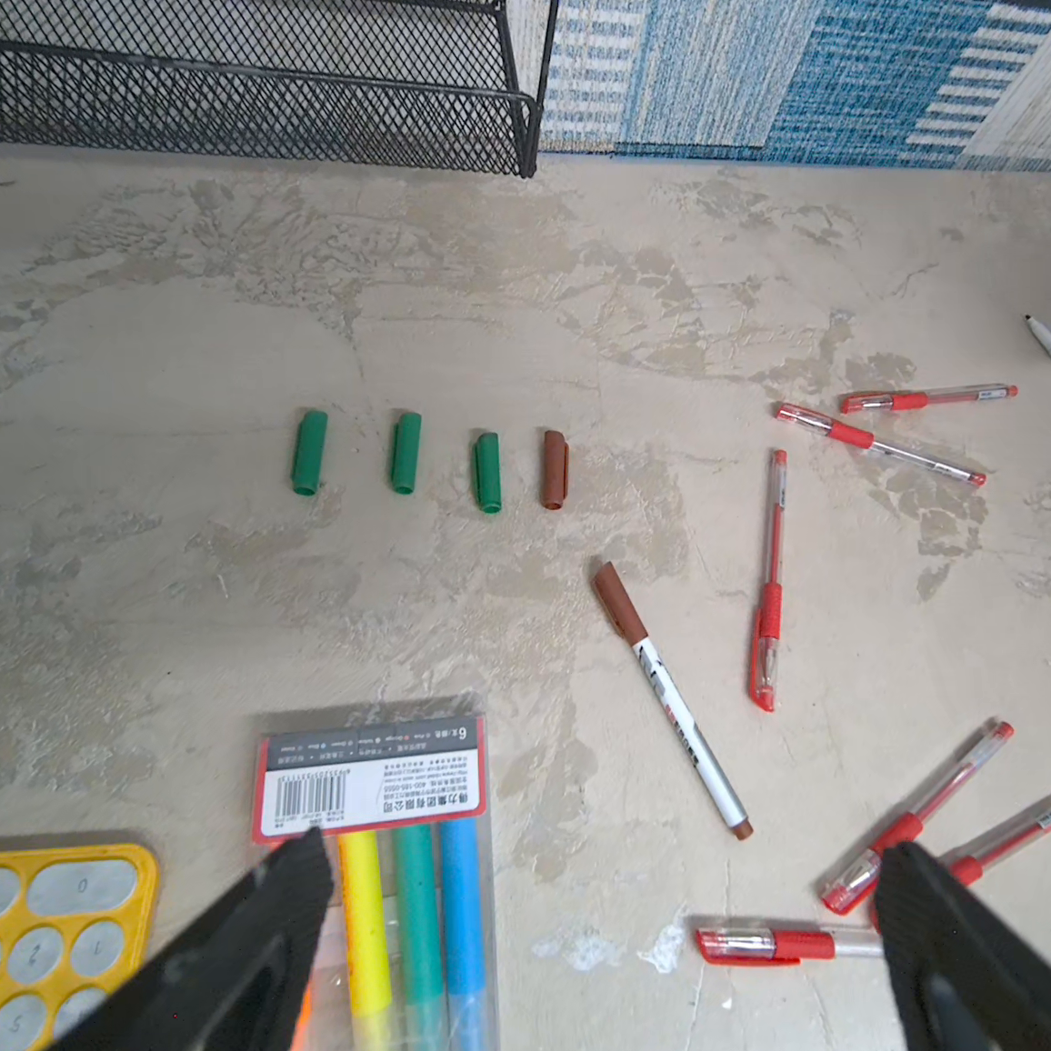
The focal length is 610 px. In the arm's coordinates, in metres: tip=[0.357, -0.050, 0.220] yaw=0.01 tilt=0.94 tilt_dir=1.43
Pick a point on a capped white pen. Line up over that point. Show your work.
Capped white pen: pixel (675, 703)
Spot straight below the gripper: (515, 857)
Error right in the image: about 0.074 m
Error up in the image: about 0.064 m
Image right, in the arm's axes = (cos(yaw), sin(yaw)) = (cos(0.01), sin(0.01)) = (1.000, 0.010)
Image up, in the arm's axes = (-sin(yaw), cos(yaw)) = (-0.010, 1.000)
Move = error right * image right + error up * image up = 0.074 * (1.000, 0.010) + 0.064 * (-0.010, 1.000) = (0.073, 0.065) m
New position = tip + move = (0.357, -0.050) + (0.073, 0.065) = (0.430, 0.015) m
Distance to move = sqrt(0.073^2 + 0.065^2) = 0.098 m
Already lined up (within 0.02 m)? 0.098 >= 0.02, so no
